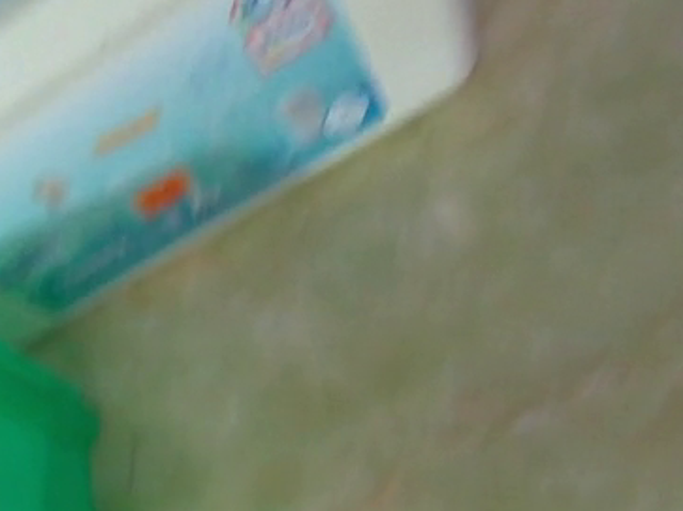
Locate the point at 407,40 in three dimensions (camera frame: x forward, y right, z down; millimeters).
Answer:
(297, 24, -83)

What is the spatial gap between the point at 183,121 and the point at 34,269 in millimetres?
98

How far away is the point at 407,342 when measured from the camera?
287mm

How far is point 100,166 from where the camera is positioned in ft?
0.919

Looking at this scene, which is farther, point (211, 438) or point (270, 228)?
point (270, 228)

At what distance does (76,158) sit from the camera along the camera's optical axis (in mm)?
272

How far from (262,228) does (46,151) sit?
10.9cm

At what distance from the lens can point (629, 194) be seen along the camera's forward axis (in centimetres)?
28.5

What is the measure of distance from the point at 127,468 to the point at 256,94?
165 millimetres

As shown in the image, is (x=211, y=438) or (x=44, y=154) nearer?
(x=44, y=154)

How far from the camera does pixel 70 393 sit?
12.42 inches

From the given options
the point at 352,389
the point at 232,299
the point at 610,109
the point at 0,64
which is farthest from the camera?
the point at 232,299

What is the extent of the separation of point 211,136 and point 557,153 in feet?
0.449

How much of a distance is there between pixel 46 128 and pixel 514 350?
7.30 inches

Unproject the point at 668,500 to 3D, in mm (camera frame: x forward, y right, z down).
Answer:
(229, 100, 75)

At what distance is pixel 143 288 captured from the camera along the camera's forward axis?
0.351 metres

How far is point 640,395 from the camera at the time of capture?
0.813 feet

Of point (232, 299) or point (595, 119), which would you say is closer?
point (595, 119)

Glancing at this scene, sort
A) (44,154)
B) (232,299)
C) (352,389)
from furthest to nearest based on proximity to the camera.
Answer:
1. (232,299)
2. (352,389)
3. (44,154)

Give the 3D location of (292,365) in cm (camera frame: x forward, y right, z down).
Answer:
(30.0, -2.0, 4.6)

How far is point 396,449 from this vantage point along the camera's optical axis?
26.6 cm

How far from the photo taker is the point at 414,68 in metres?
0.311

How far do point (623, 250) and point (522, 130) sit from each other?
0.070 metres
